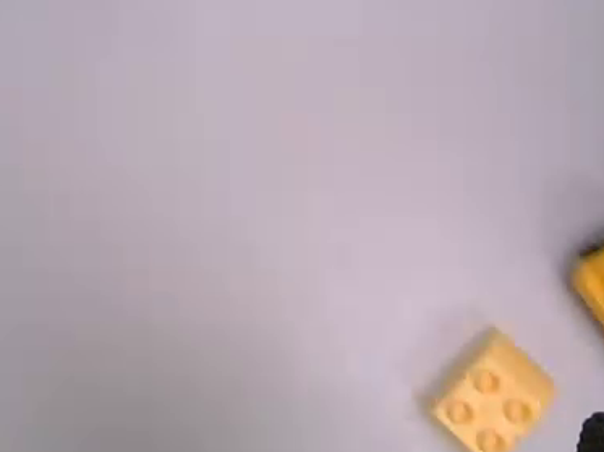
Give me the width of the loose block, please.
About 0.045 metres, judging by the image.
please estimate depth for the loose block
That's 0.248 metres.
